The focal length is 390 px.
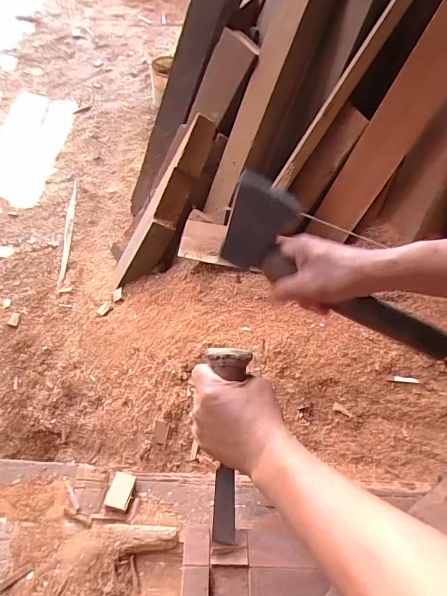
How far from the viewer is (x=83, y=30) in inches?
91.43

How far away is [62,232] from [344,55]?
1.125 meters

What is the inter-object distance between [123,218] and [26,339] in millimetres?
590

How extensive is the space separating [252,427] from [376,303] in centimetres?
21.6

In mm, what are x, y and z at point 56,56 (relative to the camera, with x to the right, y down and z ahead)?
(-897, -1296, 2114)

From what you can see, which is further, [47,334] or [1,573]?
[47,334]

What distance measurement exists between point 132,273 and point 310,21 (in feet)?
2.637

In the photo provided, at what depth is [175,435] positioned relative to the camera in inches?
33.13

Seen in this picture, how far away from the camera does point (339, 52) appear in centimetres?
103.4

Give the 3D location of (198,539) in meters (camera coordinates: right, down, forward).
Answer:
(-0.029, 0.281, 0.458)

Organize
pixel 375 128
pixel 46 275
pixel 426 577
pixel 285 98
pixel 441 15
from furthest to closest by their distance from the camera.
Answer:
1. pixel 46 275
2. pixel 285 98
3. pixel 375 128
4. pixel 441 15
5. pixel 426 577

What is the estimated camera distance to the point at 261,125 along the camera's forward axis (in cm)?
106.1

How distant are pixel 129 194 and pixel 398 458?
4.401 ft

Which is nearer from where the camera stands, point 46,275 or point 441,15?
point 441,15

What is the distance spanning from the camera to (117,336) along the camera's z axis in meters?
1.109

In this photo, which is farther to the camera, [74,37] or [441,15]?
[74,37]

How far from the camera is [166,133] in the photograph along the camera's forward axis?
129.7 centimetres

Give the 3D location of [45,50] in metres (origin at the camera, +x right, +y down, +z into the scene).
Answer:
(-0.949, -1.321, 2.104)

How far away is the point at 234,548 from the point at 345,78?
0.911 metres

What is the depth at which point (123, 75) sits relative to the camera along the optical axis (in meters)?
2.114

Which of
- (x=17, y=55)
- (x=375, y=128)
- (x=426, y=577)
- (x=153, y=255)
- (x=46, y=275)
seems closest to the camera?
(x=426, y=577)

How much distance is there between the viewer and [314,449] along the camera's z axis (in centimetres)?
72.4

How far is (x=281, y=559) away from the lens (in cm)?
44.5
